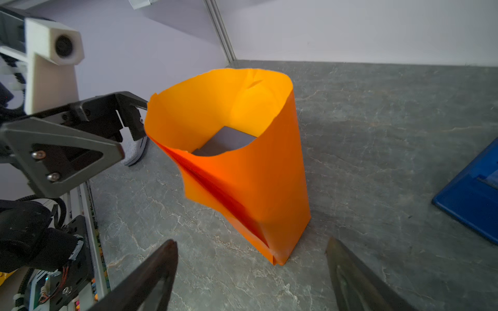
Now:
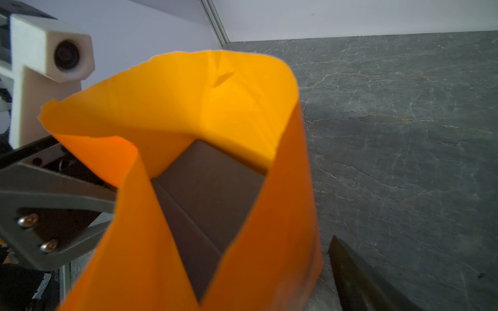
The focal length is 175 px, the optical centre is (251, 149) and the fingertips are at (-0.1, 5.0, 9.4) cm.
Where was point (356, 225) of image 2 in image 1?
[334, 192]
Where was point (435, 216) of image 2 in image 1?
[386, 184]
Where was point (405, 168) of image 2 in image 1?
[369, 155]
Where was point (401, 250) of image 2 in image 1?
[363, 206]
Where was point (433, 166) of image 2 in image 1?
[388, 154]
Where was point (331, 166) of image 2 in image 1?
[318, 155]
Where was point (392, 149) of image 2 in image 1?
[361, 143]
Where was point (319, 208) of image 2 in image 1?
[309, 183]
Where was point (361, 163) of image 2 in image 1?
[340, 153]
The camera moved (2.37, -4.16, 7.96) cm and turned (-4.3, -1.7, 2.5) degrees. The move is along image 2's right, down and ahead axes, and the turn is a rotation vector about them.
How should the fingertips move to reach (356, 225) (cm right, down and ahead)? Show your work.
Same point in image 1: (334, 192)
Lens distortion: small
With the camera's turn undone = (334, 192) rotated by (4.3, 1.7, -2.5) degrees = (341, 175)
Parallax in y = 175 - 225 = -50 px
Pixels from centre = 175 - 149 = 26 px
Depth = (focal length * move down - pixels from centre * move ahead) / parallax = (175 * (-4.16) - 26 * 7.96) / (-50) = (-728 - 206.96) / (-50) = -934.96 / (-50) = 18.7 cm
Right of the camera ~ 11.2 cm
Down from the camera ~ 7.6 cm
From the fingertips = (right, down, depth) - fingertips = (11.2, 7.6, 18.7) - (-0.1, 5.0, 9.4) = (11.3, 2.6, 9.3) cm
Between the fingers? no
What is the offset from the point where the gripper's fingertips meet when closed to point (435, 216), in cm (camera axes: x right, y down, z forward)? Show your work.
Same point in image 1: (386, 184)
Lens distortion: small
With the camera's turn undone = (386, 184) rotated by (4.3, 1.7, -2.5) degrees = (394, 165)
Parallax in y = 165 - 216 = -51 px
Pixels from centre = 165 - 149 = 16 px
Depth = (focal length * move down - pixels from centre * move ahead) / parallax = (175 * (-4.16) - 16 * 7.96) / (-51) = (-728 - 127.36) / (-51) = -855.36 / (-51) = 16.8 cm
Right of the camera ~ 17.7 cm
Down from the camera ~ 6.1 cm
From the fingertips = (right, down, depth) - fingertips = (17.7, 6.1, 16.8) - (-0.1, 5.0, 9.4) = (17.8, 1.1, 7.4) cm
Between the fingers? no
